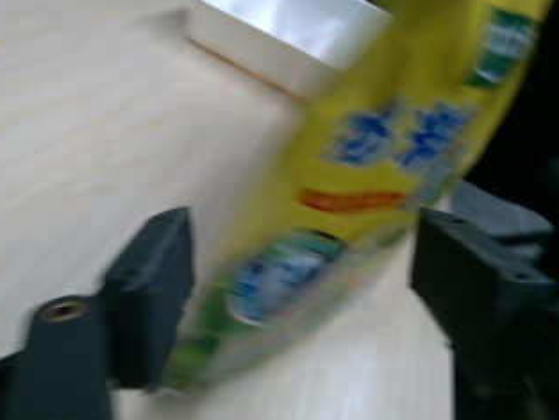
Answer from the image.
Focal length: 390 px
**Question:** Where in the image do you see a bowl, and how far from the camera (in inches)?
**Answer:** Bowl not found

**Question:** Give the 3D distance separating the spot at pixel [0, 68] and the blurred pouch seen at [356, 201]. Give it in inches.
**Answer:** 11.8 inches

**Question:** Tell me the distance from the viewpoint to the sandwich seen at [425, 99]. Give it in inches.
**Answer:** Not visible

